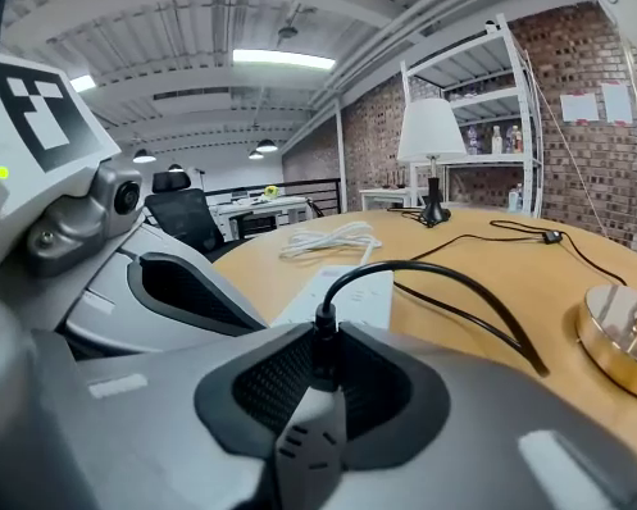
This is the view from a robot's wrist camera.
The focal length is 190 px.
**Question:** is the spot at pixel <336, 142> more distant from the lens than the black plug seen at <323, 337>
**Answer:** yes

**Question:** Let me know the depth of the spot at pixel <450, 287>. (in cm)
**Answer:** approximately 20.1 cm

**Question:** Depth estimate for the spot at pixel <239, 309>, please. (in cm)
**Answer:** approximately 11.0 cm

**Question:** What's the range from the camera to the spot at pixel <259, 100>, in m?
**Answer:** approximately 2.453 m

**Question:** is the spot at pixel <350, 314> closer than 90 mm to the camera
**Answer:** no

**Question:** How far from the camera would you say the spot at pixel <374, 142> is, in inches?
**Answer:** approximately 89.7 in

